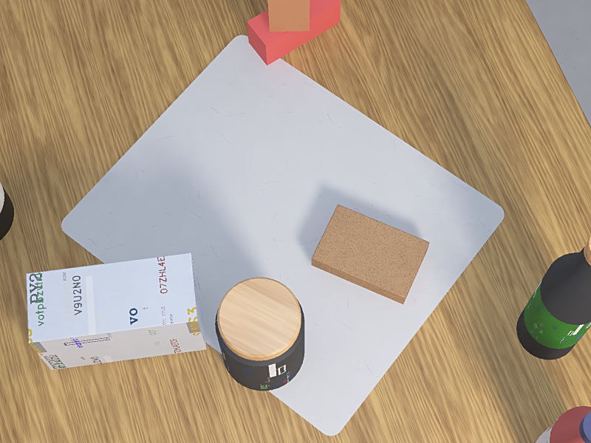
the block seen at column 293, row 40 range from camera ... 116 cm
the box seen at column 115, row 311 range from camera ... 96 cm
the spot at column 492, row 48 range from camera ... 118 cm
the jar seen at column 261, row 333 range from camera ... 93 cm
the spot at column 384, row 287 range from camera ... 104 cm
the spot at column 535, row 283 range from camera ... 107 cm
